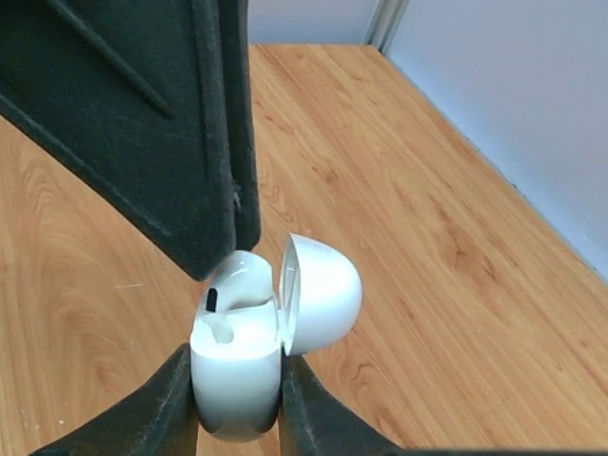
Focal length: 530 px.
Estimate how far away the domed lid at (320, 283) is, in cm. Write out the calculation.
Real size ≈ 2.4 cm
Edges: (318, 242), (323, 346)
Apparent size = √((323 - 318)² + (346 - 242)²) = 104 px
Depth = focal length × real size / apparent size = 530 × 2.4 / 104 = 12.2 cm
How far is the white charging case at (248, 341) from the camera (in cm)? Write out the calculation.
Real size ≈ 4.7 cm
Edges: (197, 406), (327, 245)
Apparent size = √((327 - 197)² + (406 - 245)²) = 207 px
Depth = focal length × real size / apparent size = 530 × 4.7 / 207 = 12.0 cm
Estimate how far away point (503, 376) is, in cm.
45.4
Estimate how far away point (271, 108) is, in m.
0.642
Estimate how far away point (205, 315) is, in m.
0.124
